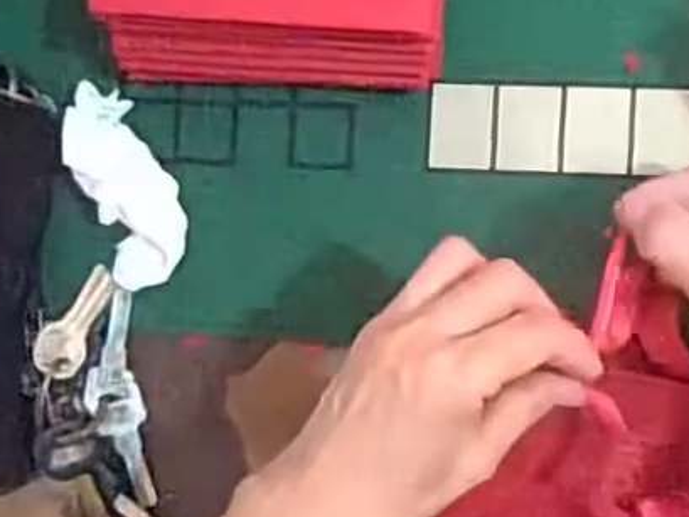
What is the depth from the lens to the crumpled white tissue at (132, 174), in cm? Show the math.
Edge pixels: (81, 80), (168, 280)
True span across the line of sight: about 10.1 cm
Apparent span = sqrt((168 - 81)^2 + (280 - 80)^2) = 218 px
Focal length: about 990 px
Depth = focal length * true span / apparent span = 990 * 10.1 / 218 = 45.9 cm
